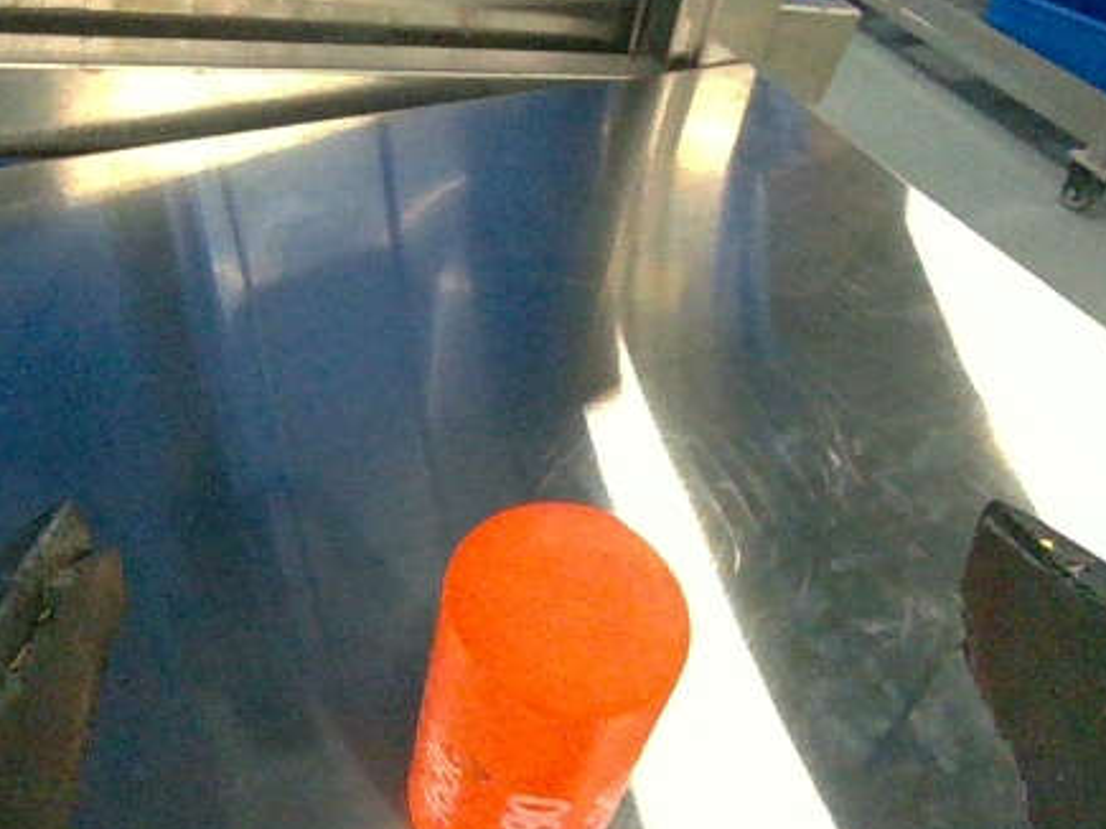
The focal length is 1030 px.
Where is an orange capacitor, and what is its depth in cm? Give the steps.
Location: (563, 624)
Opposite edges: (429, 681), (654, 722)
Apparent size = √((654 − 429)² + (722 − 681)²) = 229 px
Physical size ≈ 4.3 cm
Distance from the camera = focal length × physical size ÷ apparent size = 1030 × 4.3 ÷ 229 = 19.3 cm
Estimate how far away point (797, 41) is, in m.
0.67
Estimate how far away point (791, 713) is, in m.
0.27
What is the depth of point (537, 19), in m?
0.57
